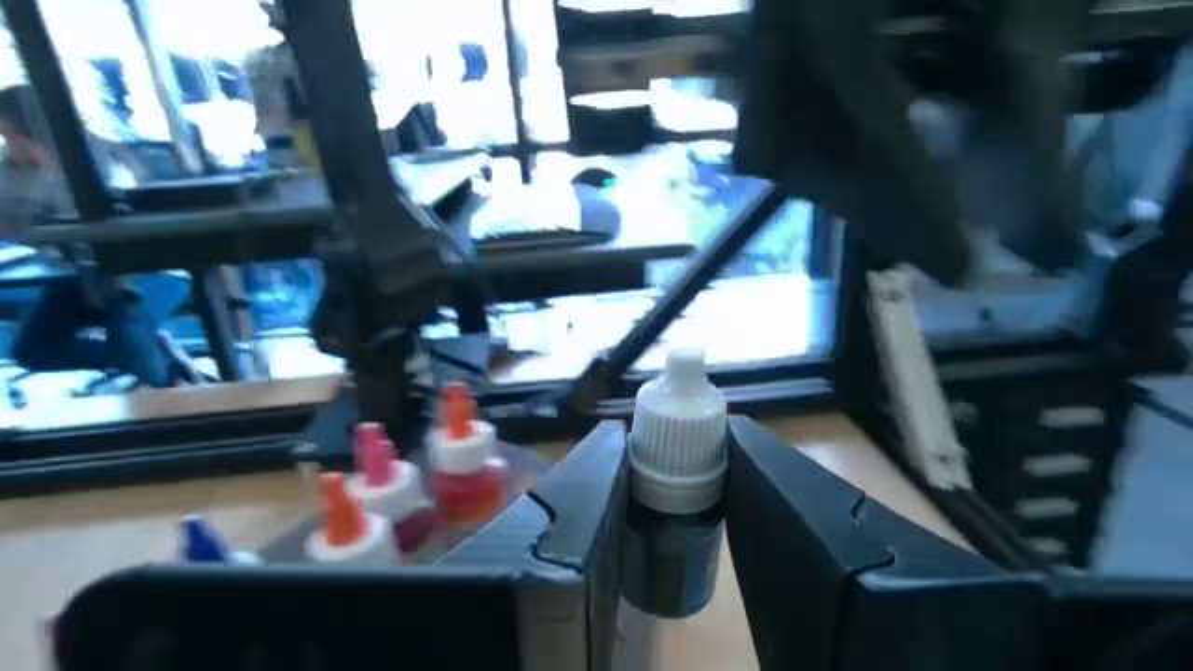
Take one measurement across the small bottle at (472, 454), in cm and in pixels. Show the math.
Actual size ≈ 2.8 cm
Edge pixels: (432, 456), (495, 453)
Size in pixels = sqrt((495 - 432)^2 + (456 - 453)^2) = 63 px
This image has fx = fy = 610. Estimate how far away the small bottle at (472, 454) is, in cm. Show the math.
Distance from the camera = focal length * actual size / size in pixels = 610 * 2.8 / 63 = 27.1 cm
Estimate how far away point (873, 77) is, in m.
0.149
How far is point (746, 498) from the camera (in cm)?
8.7
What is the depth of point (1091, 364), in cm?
47.9
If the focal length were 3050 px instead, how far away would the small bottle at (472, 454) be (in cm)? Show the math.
Distance from the camera = focal length * actual size / size in pixels = 3050 * 2.8 / 63 = 135.6 cm
